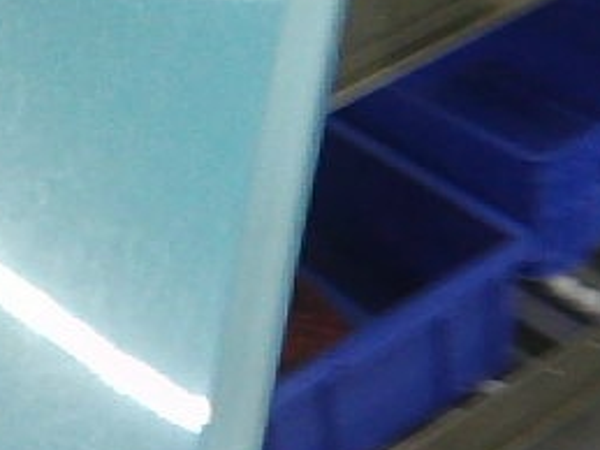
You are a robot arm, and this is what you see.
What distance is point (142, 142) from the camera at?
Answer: 19 cm
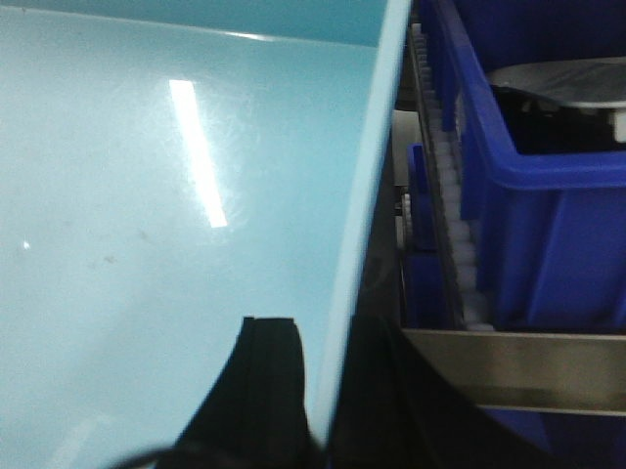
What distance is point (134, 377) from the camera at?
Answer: 18 cm
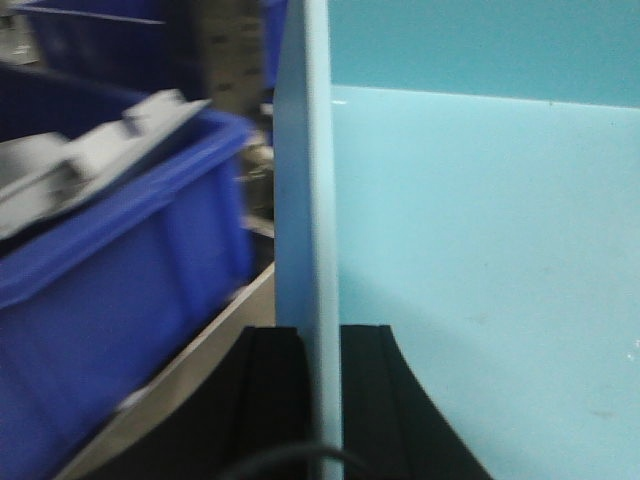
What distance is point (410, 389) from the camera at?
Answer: 8 cm
